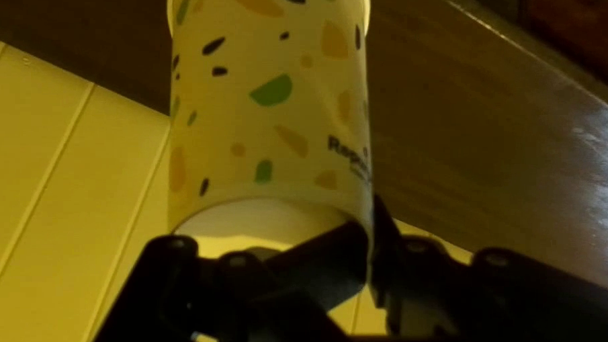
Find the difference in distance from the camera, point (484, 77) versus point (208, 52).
Roughly 176 mm.
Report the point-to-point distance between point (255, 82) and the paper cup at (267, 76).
Roughly 4 mm.
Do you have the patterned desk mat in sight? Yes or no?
No.
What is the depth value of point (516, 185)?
Roughly 451 mm.
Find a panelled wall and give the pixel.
(6, 190)
